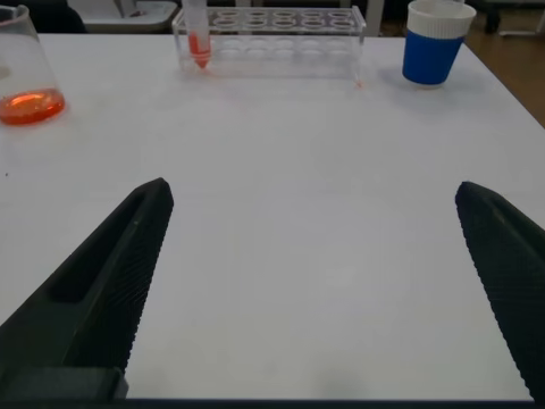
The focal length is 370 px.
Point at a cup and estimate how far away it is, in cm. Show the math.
Location: (439, 17)
Endpoints: (406, 40), (460, 45)
Apparent size = sqrt((460 - 406)^2 + (45 - 40)^2) = 54 px
Physical size: about 6.4 cm
Depth = focal length * physical size / apparent size = 370 * 6.4 / 54 = 43.9 cm
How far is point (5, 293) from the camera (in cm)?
25.8
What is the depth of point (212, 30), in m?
0.467
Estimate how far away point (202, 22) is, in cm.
45.6
